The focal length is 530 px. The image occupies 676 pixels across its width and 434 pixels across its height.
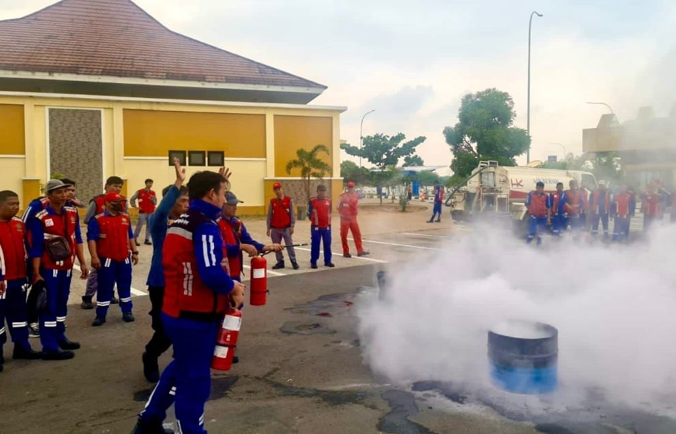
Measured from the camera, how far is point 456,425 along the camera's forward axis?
12.0 feet

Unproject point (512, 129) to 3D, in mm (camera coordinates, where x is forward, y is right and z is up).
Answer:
(26750, 8785, 4384)

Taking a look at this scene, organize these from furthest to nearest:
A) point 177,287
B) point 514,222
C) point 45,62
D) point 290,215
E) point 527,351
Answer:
point 45,62 > point 514,222 > point 290,215 > point 527,351 > point 177,287

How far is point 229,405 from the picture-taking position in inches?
161

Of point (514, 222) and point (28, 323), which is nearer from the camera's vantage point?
point (28, 323)

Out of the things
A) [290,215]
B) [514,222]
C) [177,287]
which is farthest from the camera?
[514,222]

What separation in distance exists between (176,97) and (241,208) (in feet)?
20.3

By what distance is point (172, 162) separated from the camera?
72.8 ft

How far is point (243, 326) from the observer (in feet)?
21.3

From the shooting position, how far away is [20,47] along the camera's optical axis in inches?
893

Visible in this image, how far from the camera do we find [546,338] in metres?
3.99

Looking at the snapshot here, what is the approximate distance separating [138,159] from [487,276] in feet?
59.0

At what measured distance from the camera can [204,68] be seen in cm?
2480

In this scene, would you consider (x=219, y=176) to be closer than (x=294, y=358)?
Yes

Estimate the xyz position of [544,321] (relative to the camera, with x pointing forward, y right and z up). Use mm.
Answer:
(5305, 2055, -1039)

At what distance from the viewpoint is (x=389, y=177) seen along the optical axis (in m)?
33.3

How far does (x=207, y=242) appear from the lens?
3059mm

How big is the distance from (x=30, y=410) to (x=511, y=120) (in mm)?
26289

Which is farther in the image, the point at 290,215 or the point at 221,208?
the point at 290,215

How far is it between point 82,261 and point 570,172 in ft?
59.7

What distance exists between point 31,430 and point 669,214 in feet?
50.6

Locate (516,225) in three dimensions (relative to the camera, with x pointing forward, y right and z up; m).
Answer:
(16.56, 5.55, -0.25)

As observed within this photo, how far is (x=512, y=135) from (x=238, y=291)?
83.5 ft
